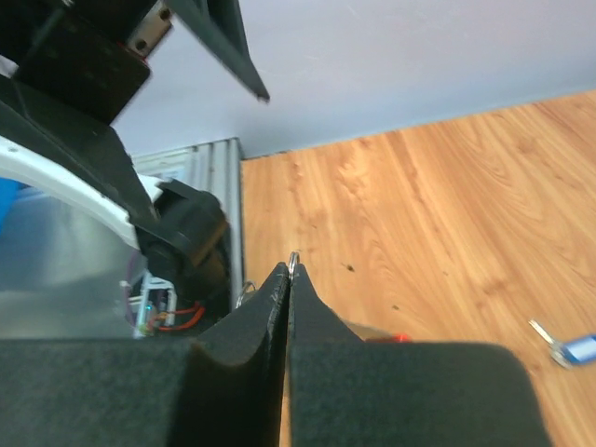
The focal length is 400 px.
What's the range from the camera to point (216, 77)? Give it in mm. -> 634 mm
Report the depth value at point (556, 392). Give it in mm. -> 358 mm
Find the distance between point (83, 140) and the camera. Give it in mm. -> 182 mm
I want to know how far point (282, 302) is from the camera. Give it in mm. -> 105 mm
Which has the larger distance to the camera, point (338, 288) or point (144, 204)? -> point (338, 288)
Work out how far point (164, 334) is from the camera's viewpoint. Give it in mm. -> 467 mm
